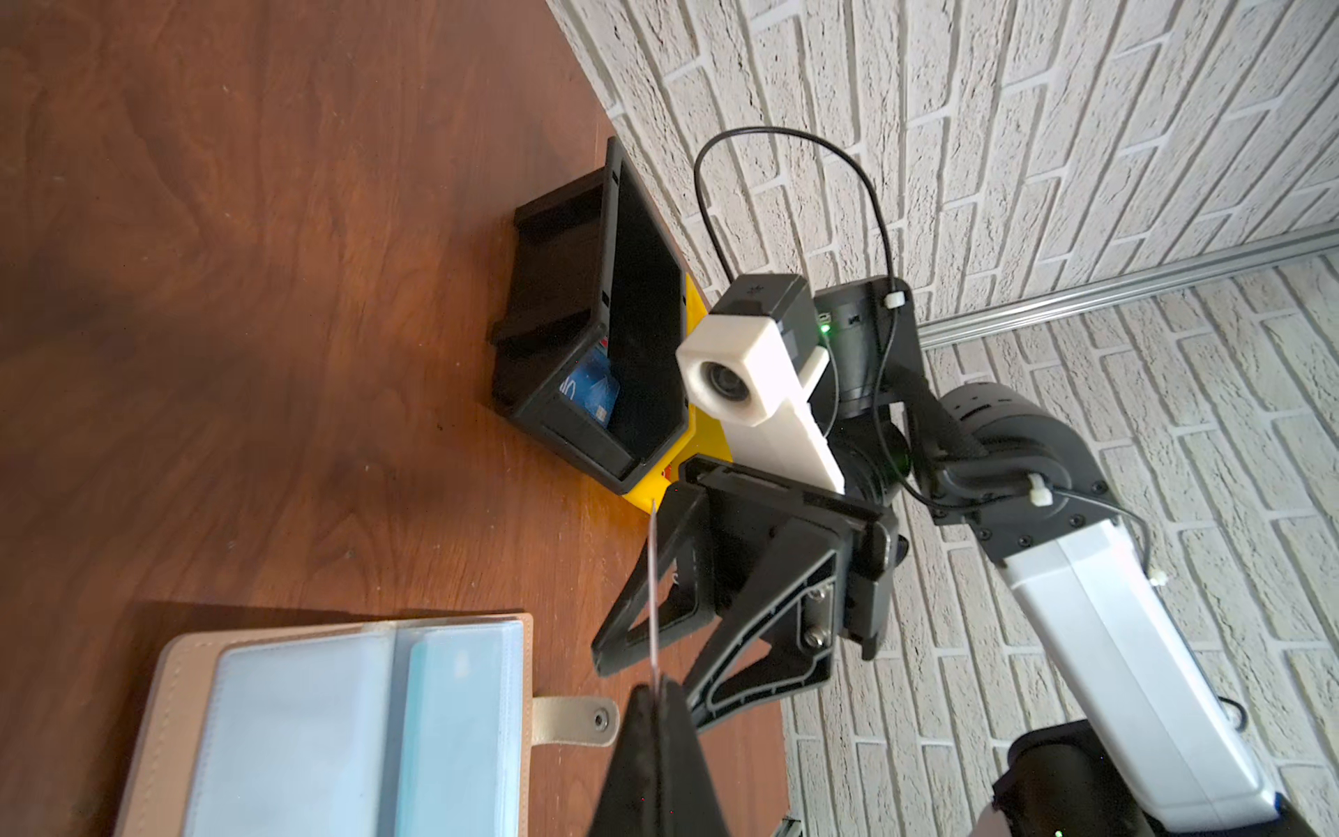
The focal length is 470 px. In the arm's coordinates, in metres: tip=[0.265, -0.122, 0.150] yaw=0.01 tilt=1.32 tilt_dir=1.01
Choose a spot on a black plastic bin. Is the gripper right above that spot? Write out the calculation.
Black plastic bin: at (597, 274)
Spot straight below the gripper: (262, 694)
Error right in the picture ~ 0.058 m
Error up in the picture ~ 0.186 m
Picture right, in the arm's axes = (cos(yaw), sin(yaw)) = (cos(0.01), sin(0.01)) = (1.000, 0.010)
Picture up, in the arm's axes = (-sin(yaw), cos(yaw)) = (-0.010, 1.000)
Move = error right * picture right + error up * picture up = 0.058 * (1.000, 0.010) + 0.186 * (-0.010, 1.000) = (0.056, 0.187) m
Goal = tip + move = (0.265, -0.122) + (0.056, 0.187) = (0.321, 0.065) m
Distance to move = sqrt(0.056**2 + 0.187**2) = 0.195 m
Lined up (within 0.02 m)? 0.195 >= 0.02, so no
